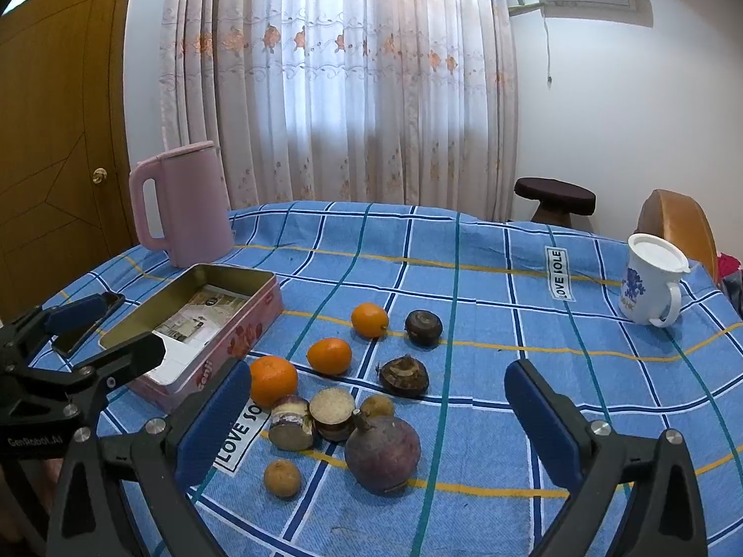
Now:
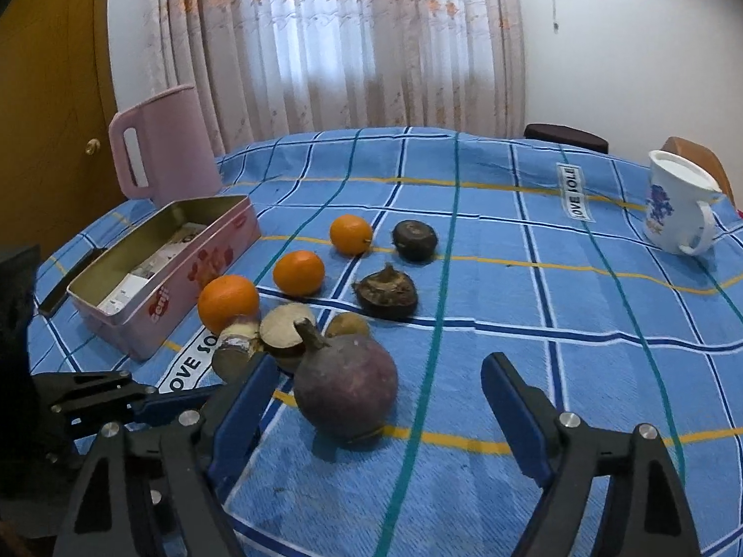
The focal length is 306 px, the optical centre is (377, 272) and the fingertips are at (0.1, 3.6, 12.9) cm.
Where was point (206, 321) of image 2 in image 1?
[256, 397]
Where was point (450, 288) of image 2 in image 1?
[453, 371]
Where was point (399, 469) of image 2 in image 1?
[420, 508]
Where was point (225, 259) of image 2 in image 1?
[256, 332]
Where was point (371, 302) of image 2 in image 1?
[394, 385]
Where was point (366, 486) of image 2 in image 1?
[398, 522]
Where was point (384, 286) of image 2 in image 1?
[404, 373]
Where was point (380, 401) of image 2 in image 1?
[411, 465]
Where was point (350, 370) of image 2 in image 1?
[392, 445]
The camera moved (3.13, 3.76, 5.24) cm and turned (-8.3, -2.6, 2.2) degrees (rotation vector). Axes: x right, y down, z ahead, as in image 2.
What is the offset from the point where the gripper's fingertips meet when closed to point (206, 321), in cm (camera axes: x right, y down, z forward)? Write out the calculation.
Match in image 1: (256, 397)
Lens distortion: too large to triangulate
Estimated depth ≈ 18.7 cm
Right of the camera ≈ -11.9 cm
Down from the camera ≈ 3.4 cm
From the fingertips = (right, down, depth) - fingertips = (-11.9, 3.4, 18.7) - (0.1, 3.6, 12.9) = (-12.0, -0.2, 5.8) cm
Between the fingers? no
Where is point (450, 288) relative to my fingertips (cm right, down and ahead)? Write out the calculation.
Match in image 1: (453, 371)
Lens distortion: too large to triangulate
Estimated depth ≈ 22.2 cm
Right of the camera = (x - centre x) * depth / focal length = (450 - 377) * 22.2 / 306 = 5.3 cm
Down from the camera = (y - centre y) * depth / focal length = (288 - 272) * 22.2 / 306 = 1.2 cm
From the fingertips = (right, down, depth) - fingertips = (5.3, 1.2, 22.2) - (0.1, 3.6, 12.9) = (5.2, -2.4, 9.3) cm
Between the fingers? no
